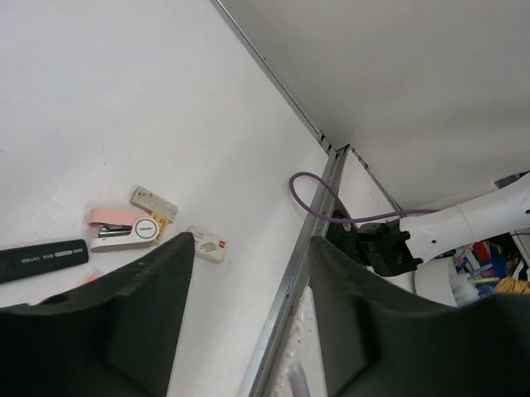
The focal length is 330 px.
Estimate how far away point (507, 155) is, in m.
0.696
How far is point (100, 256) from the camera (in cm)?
32.0
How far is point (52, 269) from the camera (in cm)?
28.0
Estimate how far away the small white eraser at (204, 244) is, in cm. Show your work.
Physical size ≈ 3.2 cm
Edge pixels: (200, 256), (209, 232)
Apparent size = √((209 − 200)² + (256 − 232)²) = 26 px
Depth = focal length × physical size ÷ apparent size = 330 × 3.2 ÷ 26 = 40.6 cm
